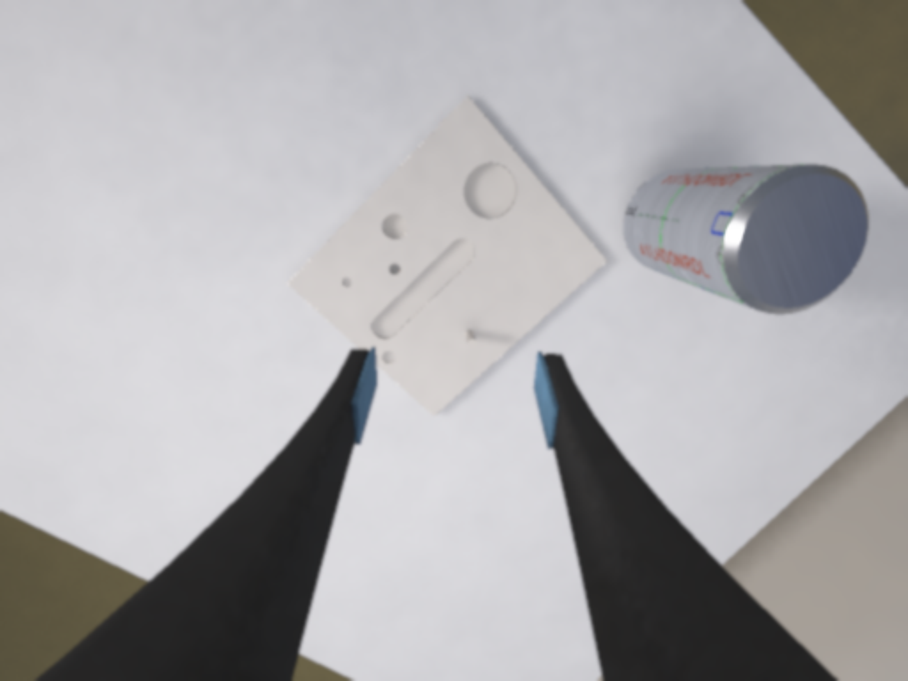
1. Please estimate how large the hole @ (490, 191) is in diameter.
1.3 in
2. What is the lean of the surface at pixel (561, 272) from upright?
90 deg
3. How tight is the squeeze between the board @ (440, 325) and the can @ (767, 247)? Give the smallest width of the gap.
0.6 in
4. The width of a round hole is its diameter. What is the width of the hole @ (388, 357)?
0.4 in
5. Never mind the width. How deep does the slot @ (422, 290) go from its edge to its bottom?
0.2 in
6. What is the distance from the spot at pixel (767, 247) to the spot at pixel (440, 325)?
7.5 in
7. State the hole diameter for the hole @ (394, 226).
0.6 in
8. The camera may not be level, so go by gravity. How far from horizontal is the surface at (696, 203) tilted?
90 deg
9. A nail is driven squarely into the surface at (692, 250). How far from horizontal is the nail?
0 deg
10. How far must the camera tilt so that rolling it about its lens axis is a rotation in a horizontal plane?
18 deg
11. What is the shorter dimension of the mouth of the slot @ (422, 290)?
0.7 in
